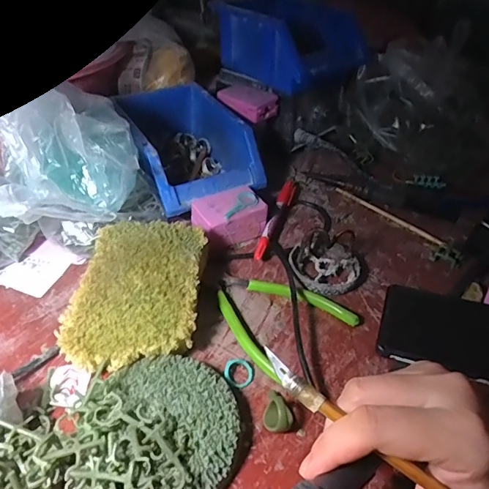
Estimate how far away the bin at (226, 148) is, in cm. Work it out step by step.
Edge pixels: (141, 92), (181, 214)
Actual span: about 15.1 cm
Apparent span = sqrt((181 - 141)^2 + (214 - 92)^2) = 128 px
Focal length: about 430 px
Depth = focal length * actual span / apparent span = 430 * 15.1 / 128 = 50.7 cm
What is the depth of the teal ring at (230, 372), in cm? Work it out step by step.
Edge pixels: (223, 373), (254, 373)
Actual span: about 2.4 cm
Apparent span = 254 - 223 = 31 px
Depth = focal length * actual span / apparent span = 430 * 2.4 / 31 = 33.3 cm
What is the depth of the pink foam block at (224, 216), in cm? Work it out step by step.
Edge pixels: (193, 225), (266, 203)
Actual span: about 7.9 cm
Apparent span = sqrt((266 - 193)^2 + (225 - 203)^2) = 76 px
Depth = focal length * actual span / apparent span = 430 * 7.9 / 76 = 44.7 cm
